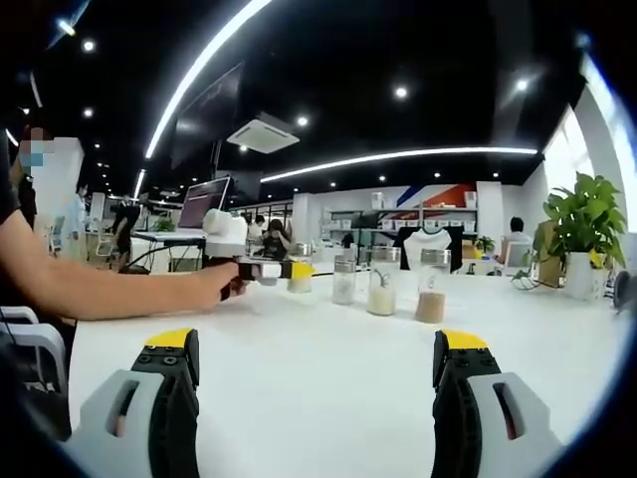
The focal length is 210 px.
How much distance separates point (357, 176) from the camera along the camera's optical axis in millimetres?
5532

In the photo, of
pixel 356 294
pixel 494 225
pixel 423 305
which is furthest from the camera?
pixel 494 225

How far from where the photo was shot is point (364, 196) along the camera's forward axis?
5633mm

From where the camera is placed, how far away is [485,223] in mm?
3608

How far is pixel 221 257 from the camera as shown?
1.005 feet

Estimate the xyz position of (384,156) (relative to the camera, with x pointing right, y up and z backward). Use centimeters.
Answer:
(131.6, 158.8, -369.9)

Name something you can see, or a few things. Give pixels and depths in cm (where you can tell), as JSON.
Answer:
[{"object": "white table", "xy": [318, 358], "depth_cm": 20.1}, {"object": "open laptop", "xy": [201, 203], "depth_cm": 81.7}, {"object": "potted plant", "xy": [582, 230]}]

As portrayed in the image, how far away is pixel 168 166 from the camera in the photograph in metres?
4.18

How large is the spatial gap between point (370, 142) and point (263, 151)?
2091 mm

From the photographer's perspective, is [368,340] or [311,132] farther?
[311,132]

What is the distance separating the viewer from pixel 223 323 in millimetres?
269

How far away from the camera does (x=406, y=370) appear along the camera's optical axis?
0.551 feet

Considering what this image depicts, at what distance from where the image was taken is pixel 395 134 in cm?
333.0

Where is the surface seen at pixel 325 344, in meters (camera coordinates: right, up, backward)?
(0.012, -0.131, -0.238)

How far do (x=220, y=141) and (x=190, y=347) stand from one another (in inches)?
40.32

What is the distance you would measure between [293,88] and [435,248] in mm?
2655

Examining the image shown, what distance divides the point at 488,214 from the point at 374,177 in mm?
3154

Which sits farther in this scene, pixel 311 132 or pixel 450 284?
pixel 311 132
